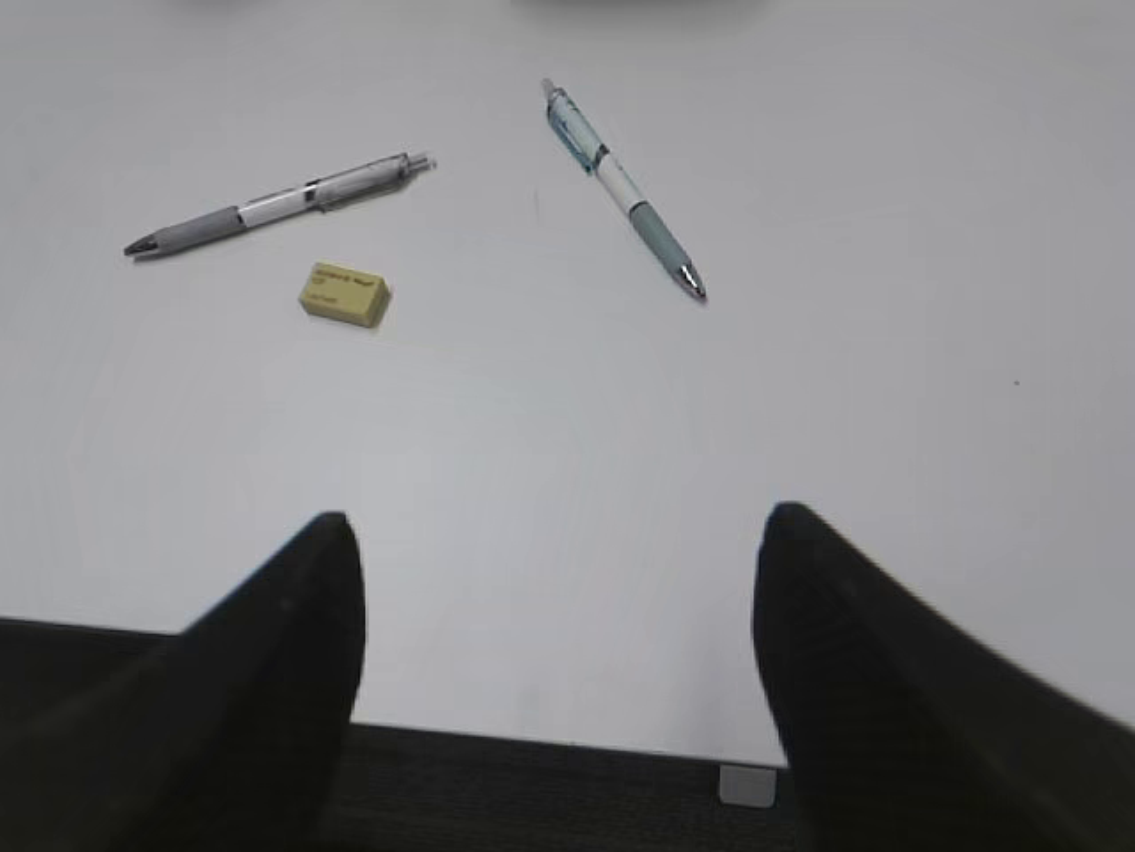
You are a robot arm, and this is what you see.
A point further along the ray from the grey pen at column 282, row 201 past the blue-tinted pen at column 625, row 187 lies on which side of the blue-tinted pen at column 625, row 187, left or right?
right
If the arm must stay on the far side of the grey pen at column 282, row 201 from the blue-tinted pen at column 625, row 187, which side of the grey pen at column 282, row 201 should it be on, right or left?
left
